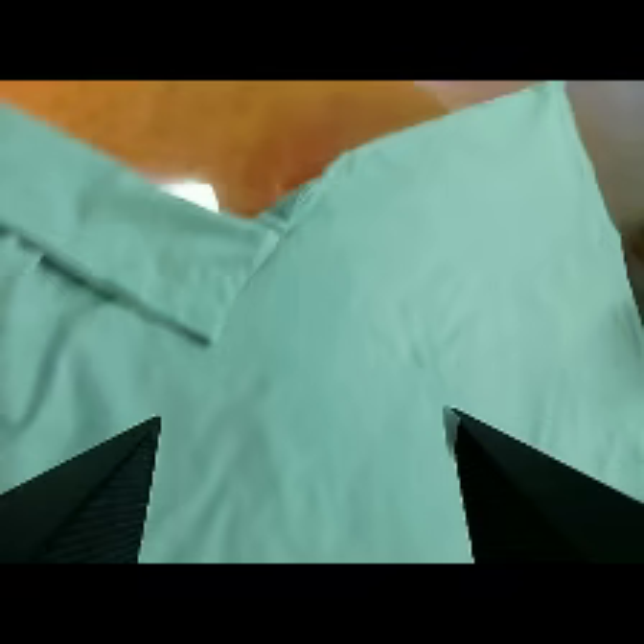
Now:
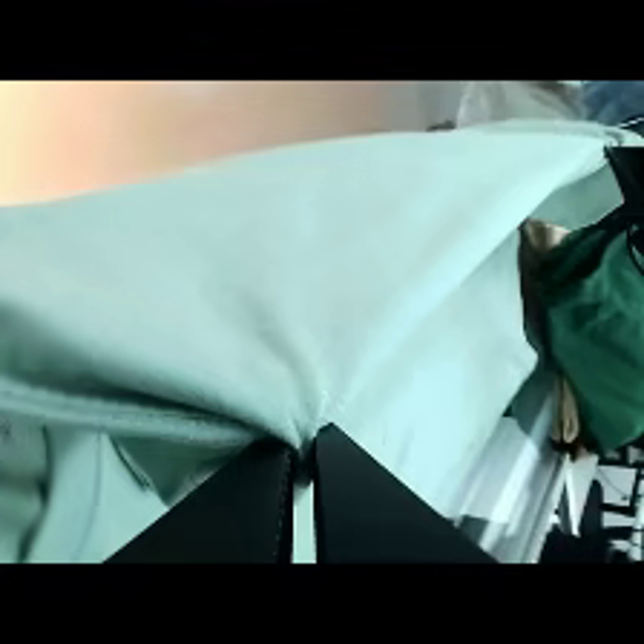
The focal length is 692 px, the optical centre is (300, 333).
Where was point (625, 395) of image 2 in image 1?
out of view
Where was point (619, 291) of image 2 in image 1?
out of view
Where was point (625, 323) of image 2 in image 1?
out of view
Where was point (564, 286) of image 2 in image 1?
out of view
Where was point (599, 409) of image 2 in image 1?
out of view
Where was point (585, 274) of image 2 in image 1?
out of view
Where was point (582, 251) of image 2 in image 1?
out of view
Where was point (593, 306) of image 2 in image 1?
out of view
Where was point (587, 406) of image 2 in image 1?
out of view
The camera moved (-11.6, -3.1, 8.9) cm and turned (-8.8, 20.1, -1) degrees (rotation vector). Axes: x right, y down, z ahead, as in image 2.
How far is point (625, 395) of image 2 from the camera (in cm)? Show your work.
In image 1: out of view, so can't triangulate
Depth ≈ 91.3 cm
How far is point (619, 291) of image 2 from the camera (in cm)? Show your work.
In image 1: out of view, so can't triangulate
Depth ≈ 85.0 cm
